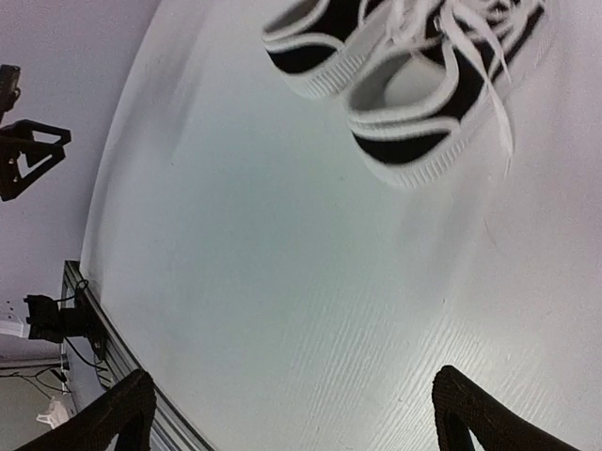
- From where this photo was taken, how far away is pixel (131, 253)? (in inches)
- roughly 19.9 inches
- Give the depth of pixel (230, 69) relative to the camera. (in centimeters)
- roughly 39.5 centimeters
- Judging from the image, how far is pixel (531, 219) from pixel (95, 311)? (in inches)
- roughly 28.3 inches
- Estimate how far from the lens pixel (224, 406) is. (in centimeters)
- roughly 34.3 centimeters
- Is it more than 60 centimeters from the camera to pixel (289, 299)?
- no
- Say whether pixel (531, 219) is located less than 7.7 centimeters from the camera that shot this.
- no
